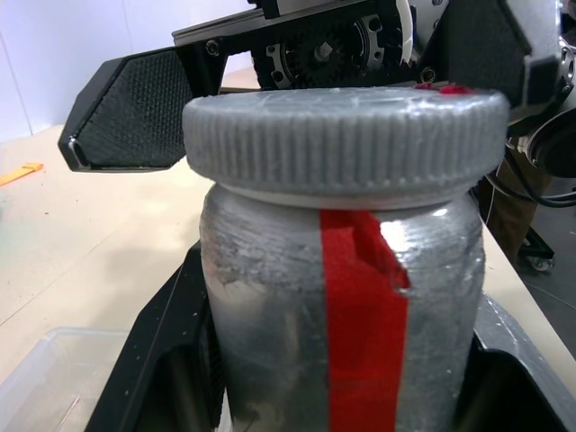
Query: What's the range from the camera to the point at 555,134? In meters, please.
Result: 0.244 m.
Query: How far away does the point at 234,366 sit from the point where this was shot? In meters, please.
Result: 0.062 m.
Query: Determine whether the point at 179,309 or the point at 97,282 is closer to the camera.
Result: The point at 179,309.
